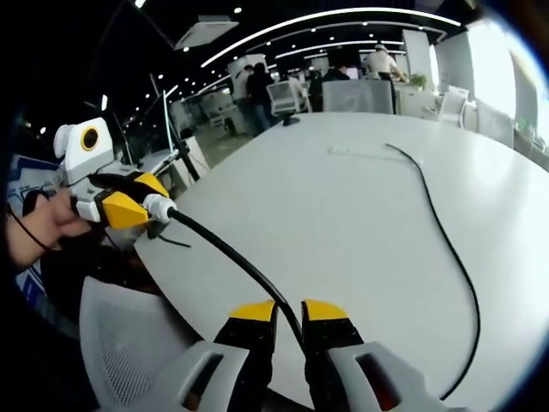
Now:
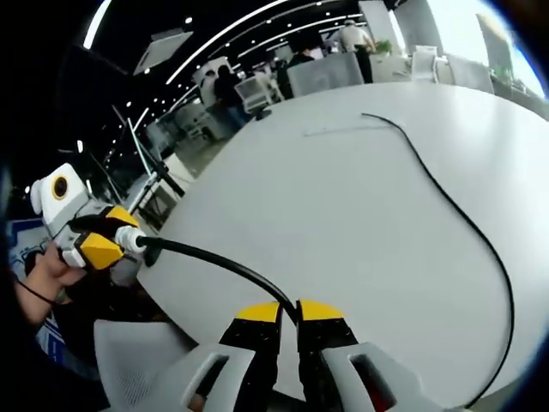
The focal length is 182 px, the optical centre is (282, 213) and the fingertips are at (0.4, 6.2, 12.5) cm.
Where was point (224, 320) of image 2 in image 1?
[217, 311]
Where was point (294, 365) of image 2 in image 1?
[295, 364]
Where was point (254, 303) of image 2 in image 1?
[249, 301]
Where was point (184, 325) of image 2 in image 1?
[177, 306]
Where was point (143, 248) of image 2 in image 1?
[170, 220]
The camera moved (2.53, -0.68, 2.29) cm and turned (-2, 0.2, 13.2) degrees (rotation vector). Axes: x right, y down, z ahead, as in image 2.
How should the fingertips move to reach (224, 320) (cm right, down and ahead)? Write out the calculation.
Match in image 1: (217, 311)
Lens distortion: too large to triangulate
Estimated depth: about 23.5 cm
Right of the camera: about -9.0 cm
Down from the camera: about 16.5 cm
Offset = (right, down, depth) - fingertips = (-9.0, 16.5, 23.5) - (0.4, 6.2, 12.5) = (-9.4, 10.3, 11.0) cm
Is that point where the fingertips would close? no
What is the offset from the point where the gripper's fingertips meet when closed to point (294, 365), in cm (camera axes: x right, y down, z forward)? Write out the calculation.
Match in image 1: (295, 364)
Lens distortion: too large to triangulate
Estimated depth: about 15.8 cm
Right of the camera: about 1.4 cm
Down from the camera: about 17.8 cm
Offset = (right, down, depth) - fingertips = (1.4, 17.8, 15.8) - (0.4, 6.2, 12.5) = (1.0, 11.6, 3.3) cm
Is that point where the fingertips would close? no
